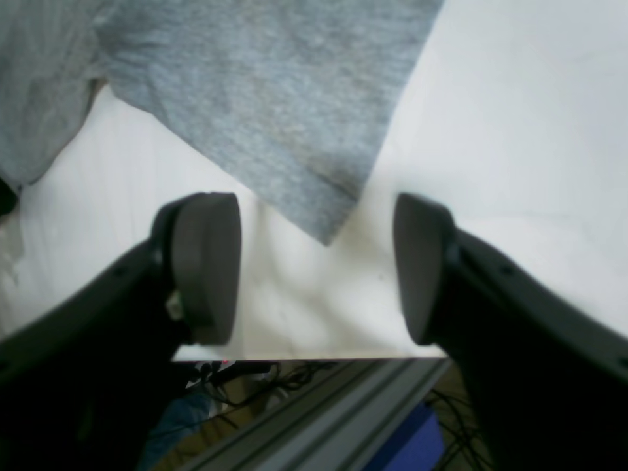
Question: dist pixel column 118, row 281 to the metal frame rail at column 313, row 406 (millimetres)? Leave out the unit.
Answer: 262

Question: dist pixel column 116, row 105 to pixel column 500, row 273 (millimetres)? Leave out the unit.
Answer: 249

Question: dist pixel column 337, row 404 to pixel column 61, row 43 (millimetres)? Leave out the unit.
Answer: 353

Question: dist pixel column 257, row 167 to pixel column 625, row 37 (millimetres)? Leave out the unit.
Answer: 124

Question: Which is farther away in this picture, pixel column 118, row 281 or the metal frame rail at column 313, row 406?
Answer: metal frame rail at column 313, row 406

